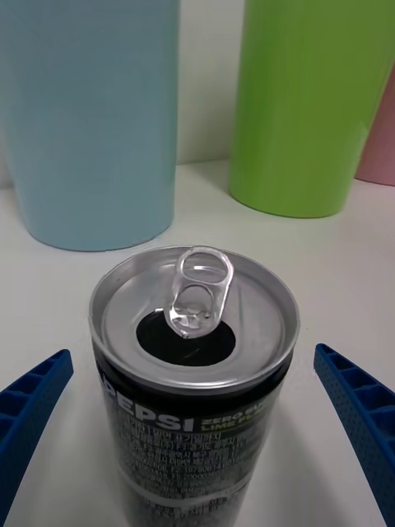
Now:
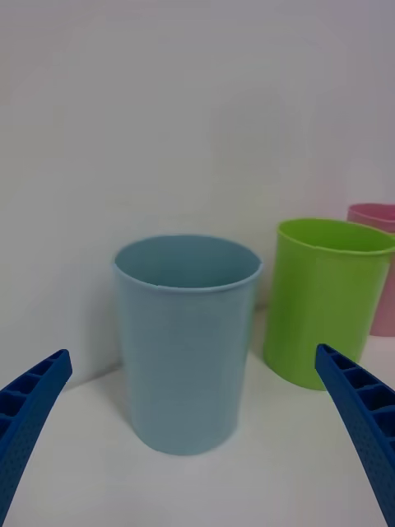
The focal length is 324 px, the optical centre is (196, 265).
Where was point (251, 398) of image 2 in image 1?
[195, 217]
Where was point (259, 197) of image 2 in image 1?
out of view
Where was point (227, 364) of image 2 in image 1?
[122, 96]
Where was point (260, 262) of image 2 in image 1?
out of view
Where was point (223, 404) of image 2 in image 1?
[127, 177]
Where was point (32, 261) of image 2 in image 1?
out of view
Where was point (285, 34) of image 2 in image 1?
out of view
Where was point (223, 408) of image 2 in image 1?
[128, 183]
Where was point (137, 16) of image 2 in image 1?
out of view
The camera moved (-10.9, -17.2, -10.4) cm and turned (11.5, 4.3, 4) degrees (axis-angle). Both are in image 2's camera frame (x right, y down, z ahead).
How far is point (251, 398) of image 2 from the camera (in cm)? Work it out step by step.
In image 1: (195, 217)
Lens distortion: small
Corrected for the turn = (195, 217) rotated by (-11.5, -4.3, -4) degrees = (170, 283)
Parallax in y = 283 − 398 = -115 px
Pixels from centre = 283 − 265 = 18 px
Depth = (focal length × move down − pixels from centre × move ahead) / parallax = (324 × (-17.2) − 18 × (-10.4)) / (-115) = (-5572.8 − (-187.2)) / (-115) = -5385.6 / (-115) = 46.8 cm
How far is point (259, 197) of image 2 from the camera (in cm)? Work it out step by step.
In image 1: out of view, so can't triangulate
Estimated depth ≈ 55.1 cm
